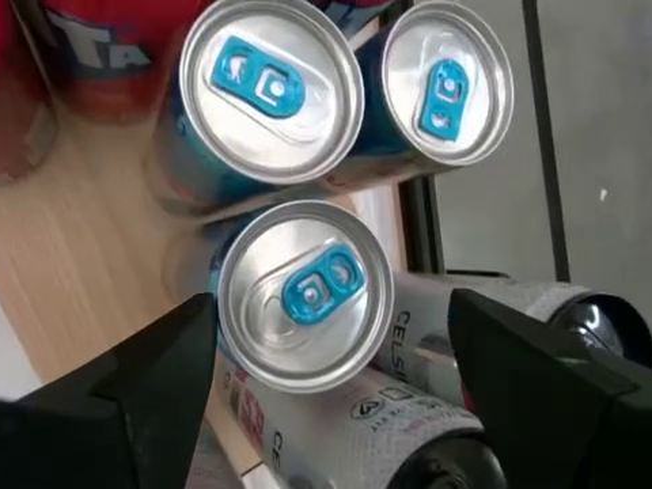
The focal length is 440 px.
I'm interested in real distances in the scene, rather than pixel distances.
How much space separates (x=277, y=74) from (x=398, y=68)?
3.9cm

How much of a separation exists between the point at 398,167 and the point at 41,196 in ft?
0.57

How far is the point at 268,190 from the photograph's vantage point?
0.418ft

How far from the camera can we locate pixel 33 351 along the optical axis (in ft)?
0.67

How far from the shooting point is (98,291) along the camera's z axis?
21.9 cm

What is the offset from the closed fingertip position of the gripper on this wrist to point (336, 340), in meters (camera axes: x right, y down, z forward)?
(0.001, 0.007, 0.010)

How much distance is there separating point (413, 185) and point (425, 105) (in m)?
0.21

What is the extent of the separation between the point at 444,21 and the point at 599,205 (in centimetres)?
196.9

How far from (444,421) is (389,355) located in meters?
0.06

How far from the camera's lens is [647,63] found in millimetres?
1947

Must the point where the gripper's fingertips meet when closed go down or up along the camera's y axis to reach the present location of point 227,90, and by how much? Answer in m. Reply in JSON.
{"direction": "up", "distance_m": 0.059}

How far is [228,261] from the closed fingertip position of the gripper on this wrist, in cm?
3.0

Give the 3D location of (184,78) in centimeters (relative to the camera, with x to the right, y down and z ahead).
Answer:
(-3.5, -4.1, 10.7)

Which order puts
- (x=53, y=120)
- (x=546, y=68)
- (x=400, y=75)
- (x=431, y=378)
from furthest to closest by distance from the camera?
1. (x=546, y=68)
2. (x=53, y=120)
3. (x=431, y=378)
4. (x=400, y=75)

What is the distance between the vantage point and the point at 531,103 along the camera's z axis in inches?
64.92

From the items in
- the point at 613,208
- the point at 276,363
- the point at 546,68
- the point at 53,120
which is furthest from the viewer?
the point at 613,208

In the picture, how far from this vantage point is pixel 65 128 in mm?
212

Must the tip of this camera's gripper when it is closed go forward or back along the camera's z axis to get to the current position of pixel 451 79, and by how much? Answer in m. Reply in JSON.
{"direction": "forward", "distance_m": 0.032}

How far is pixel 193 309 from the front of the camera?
91 mm

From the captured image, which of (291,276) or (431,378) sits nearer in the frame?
(291,276)

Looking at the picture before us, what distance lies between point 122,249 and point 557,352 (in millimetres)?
207

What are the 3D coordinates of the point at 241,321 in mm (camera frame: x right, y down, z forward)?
(-22, 19, 110)

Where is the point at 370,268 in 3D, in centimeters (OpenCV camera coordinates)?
(1.2, 0.7, 12.4)

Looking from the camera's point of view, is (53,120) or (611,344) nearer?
(611,344)

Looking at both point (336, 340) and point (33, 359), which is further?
point (33, 359)

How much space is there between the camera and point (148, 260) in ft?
0.76

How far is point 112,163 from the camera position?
0.729 ft
